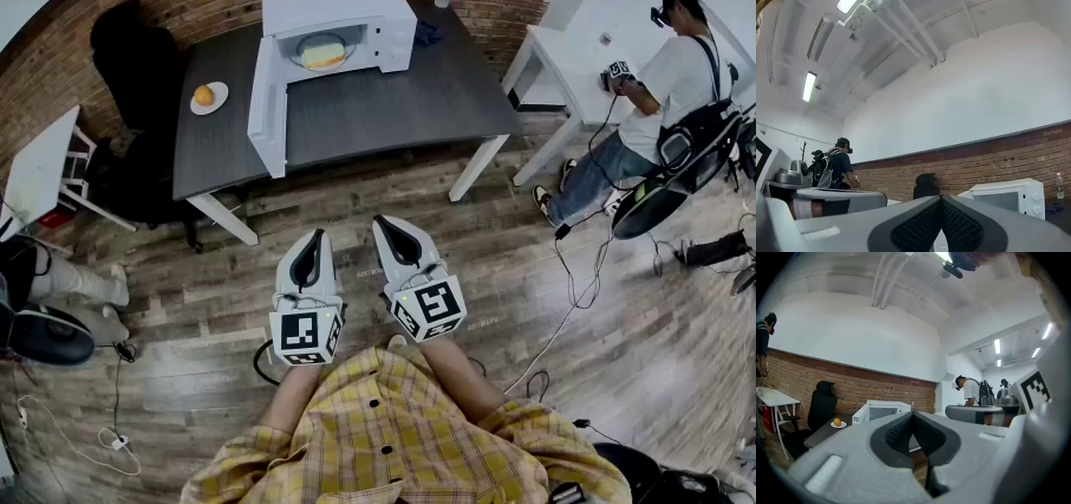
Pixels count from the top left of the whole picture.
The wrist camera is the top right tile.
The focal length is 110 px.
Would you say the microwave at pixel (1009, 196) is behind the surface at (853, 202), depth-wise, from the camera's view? yep
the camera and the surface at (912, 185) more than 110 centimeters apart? yep
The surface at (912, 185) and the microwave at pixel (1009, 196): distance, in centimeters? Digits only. 124.0
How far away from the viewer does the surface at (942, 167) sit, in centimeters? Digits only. 128.2
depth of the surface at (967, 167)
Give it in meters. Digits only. 1.072
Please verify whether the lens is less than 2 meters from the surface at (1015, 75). yep
